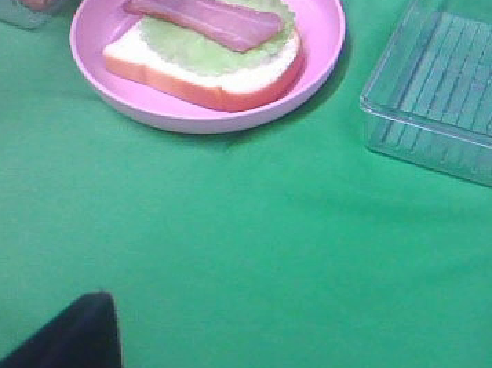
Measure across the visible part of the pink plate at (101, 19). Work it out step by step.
True span ≈ 20.1 cm
Edges: (70, 39), (342, 39)
Span in pixels = 342 − 70 = 272 px
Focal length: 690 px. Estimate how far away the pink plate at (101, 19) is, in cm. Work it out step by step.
Depth = focal length × true span ÷ span in pixels = 690 × 20.1 ÷ 272 = 51.0 cm
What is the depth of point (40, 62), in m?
0.534
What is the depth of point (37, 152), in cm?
47.4
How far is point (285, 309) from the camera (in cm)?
39.6
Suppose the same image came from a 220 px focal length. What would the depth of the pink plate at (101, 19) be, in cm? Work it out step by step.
Depth = focal length × true span ÷ span in pixels = 220 × 20.1 ÷ 272 = 16.3 cm
